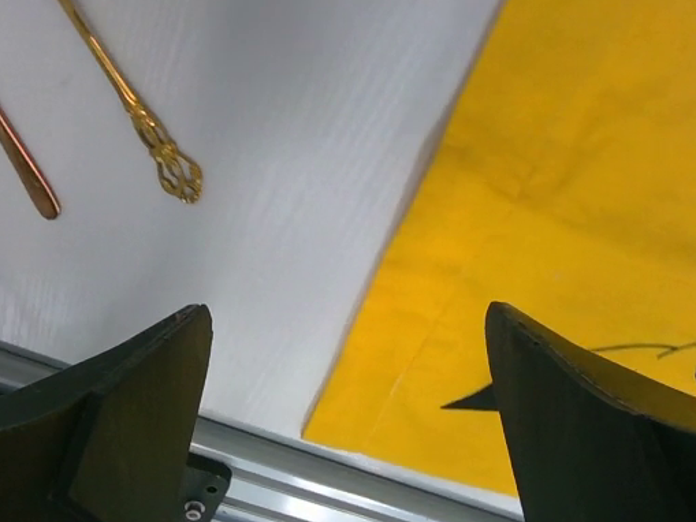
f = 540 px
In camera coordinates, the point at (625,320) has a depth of 291 millimetres.
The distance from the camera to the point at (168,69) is 226 millimetres.
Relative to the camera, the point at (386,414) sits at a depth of 327 millimetres.
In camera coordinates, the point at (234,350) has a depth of 303 millimetres.
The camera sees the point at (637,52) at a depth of 222 millimetres.
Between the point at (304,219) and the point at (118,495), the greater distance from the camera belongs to the point at (304,219).
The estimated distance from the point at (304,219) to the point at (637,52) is 164 millimetres.
